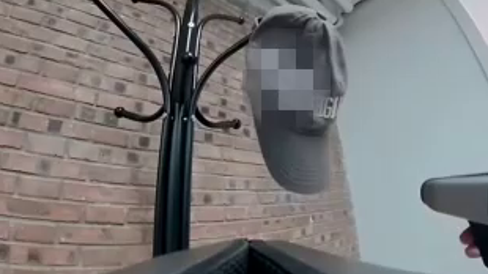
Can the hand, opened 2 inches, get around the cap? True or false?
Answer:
False.
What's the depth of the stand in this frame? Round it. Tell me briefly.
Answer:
Around 14 inches.
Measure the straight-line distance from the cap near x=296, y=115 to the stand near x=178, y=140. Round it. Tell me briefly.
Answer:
It comes to 7 inches.
